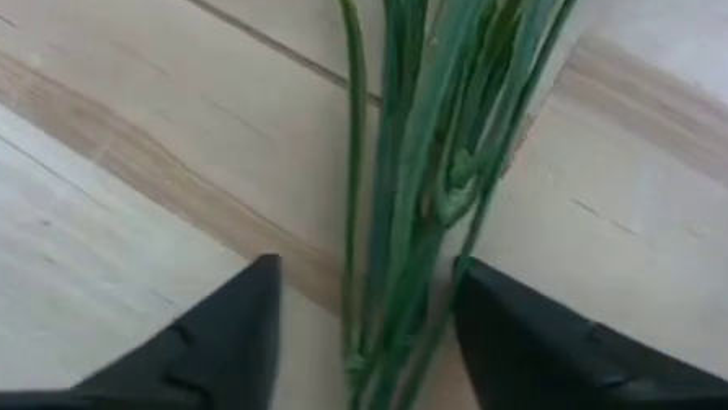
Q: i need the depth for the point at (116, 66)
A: about 11.1 centimeters
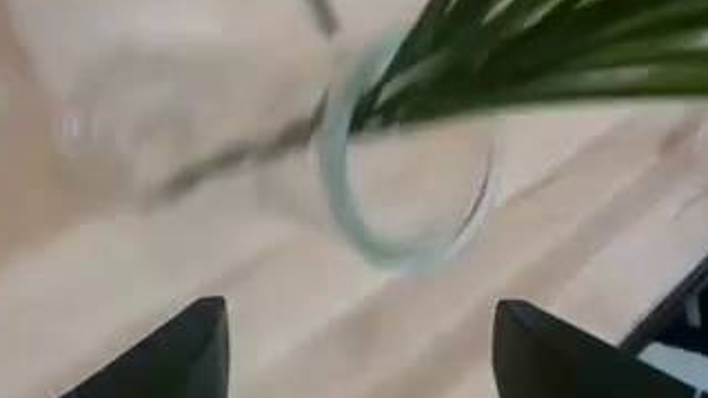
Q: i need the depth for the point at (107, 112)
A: about 24.6 centimeters
